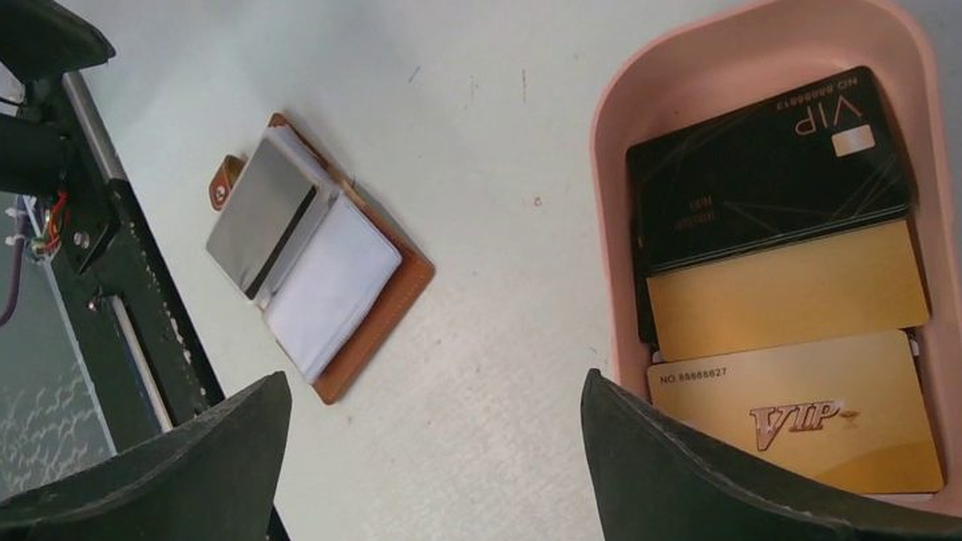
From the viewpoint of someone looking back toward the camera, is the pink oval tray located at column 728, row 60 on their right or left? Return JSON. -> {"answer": "left"}
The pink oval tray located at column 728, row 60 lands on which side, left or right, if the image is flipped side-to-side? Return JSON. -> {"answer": "left"}
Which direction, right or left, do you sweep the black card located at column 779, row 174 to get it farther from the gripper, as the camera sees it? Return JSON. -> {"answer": "right"}
